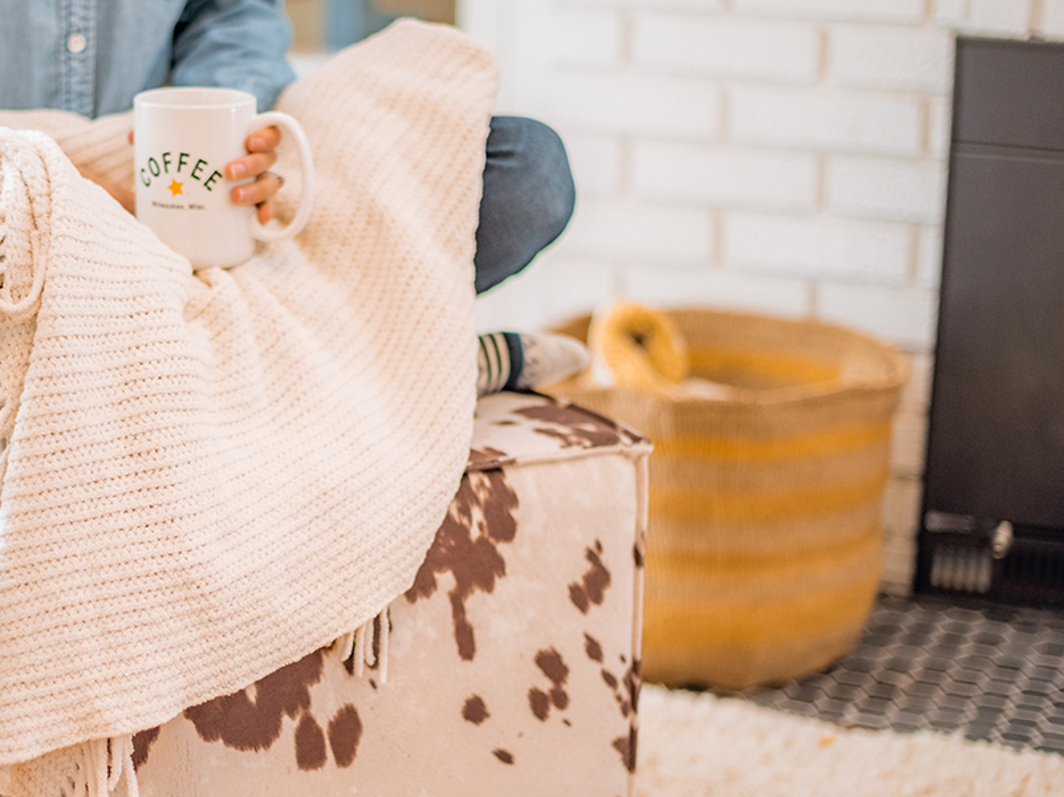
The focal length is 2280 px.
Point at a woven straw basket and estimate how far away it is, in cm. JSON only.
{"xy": [762, 497], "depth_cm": 198.5}
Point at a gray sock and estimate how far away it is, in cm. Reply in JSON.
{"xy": [527, 361], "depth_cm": 164.7}
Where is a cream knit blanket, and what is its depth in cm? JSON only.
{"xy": [165, 403], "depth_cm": 134.3}
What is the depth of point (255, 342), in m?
1.44
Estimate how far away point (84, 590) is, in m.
1.31
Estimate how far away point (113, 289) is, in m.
1.34
